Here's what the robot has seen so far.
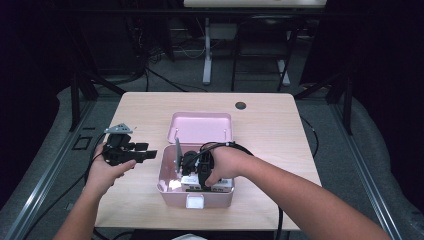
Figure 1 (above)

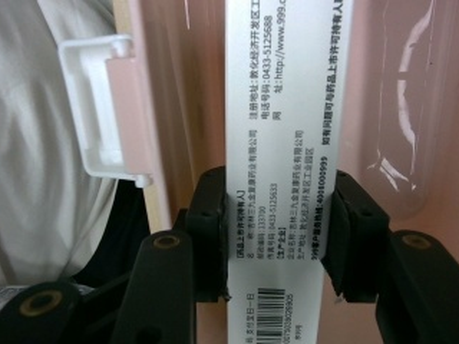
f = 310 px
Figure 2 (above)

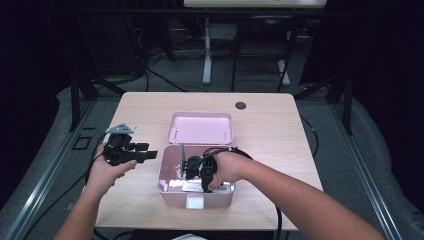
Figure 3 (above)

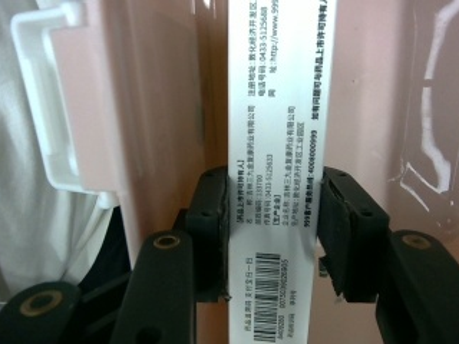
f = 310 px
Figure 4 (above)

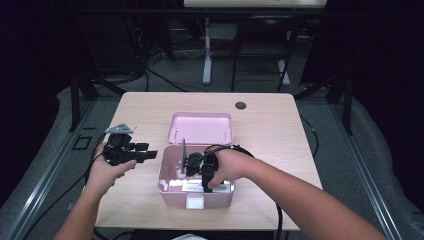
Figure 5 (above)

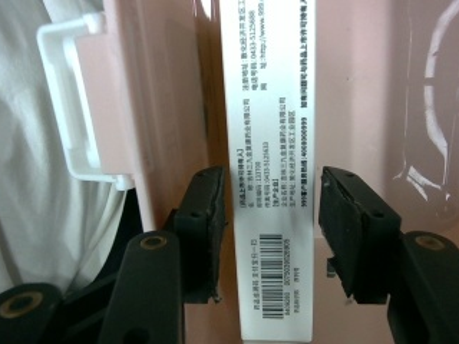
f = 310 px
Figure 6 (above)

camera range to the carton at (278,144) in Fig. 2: 7.2 centimeters.
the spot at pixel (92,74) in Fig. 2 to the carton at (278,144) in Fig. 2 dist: 7.0 centimeters.
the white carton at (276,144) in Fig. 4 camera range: 7.7 centimeters.
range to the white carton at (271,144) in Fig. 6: 8.4 centimeters.
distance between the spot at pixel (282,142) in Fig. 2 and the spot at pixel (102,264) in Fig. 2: 29.6 centimeters.
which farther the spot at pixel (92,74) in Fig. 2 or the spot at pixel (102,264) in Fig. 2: The spot at pixel (102,264) in Fig. 2.
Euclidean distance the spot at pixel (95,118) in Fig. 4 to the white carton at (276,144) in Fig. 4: 4.1 centimeters.
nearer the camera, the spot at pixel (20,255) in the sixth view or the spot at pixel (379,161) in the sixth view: The spot at pixel (379,161) in the sixth view.
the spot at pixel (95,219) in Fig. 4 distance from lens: 26.2 centimeters.
